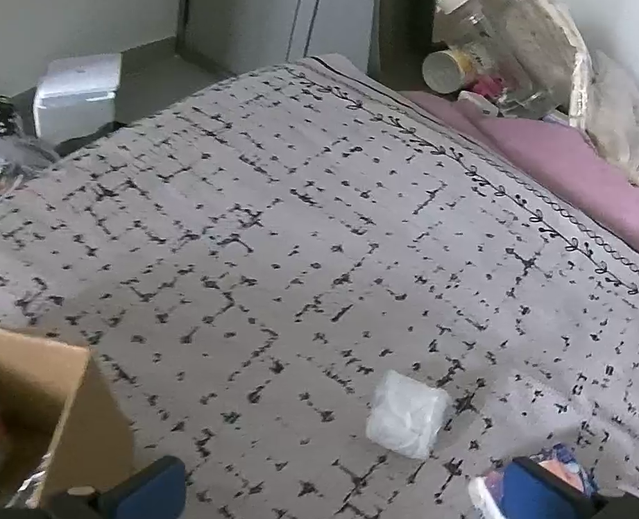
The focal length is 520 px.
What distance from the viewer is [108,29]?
4.157ft

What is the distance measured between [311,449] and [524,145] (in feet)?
1.434

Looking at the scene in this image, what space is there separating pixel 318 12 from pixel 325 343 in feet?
3.456

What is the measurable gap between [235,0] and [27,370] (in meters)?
1.331

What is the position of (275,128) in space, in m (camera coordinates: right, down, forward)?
(-0.040, -0.120, 0.459)

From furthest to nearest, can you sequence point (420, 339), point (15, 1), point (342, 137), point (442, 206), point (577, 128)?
point (15, 1) → point (577, 128) → point (342, 137) → point (442, 206) → point (420, 339)

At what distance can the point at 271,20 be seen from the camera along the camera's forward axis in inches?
49.12

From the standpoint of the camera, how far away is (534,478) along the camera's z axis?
0.111m

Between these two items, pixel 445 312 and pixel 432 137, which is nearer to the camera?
pixel 445 312

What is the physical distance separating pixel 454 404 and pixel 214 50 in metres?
1.396

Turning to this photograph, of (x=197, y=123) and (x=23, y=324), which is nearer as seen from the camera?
(x=23, y=324)

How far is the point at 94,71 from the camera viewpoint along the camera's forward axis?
112.6cm

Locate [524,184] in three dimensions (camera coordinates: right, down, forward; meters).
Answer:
(0.194, -0.077, 0.467)

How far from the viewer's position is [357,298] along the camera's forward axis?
0.354m

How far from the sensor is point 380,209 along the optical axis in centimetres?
41.1

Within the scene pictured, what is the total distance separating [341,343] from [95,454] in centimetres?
17.7

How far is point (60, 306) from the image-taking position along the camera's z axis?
12.04 inches

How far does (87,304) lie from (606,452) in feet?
1.169

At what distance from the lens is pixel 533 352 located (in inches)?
13.64

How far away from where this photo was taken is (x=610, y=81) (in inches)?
24.47

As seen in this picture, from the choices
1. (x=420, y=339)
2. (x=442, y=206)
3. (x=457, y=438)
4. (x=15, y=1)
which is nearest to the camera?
(x=457, y=438)

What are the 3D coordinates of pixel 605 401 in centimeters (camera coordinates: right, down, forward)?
(20.3, 9.5, 31.7)

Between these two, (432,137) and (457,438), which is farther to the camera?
(432,137)
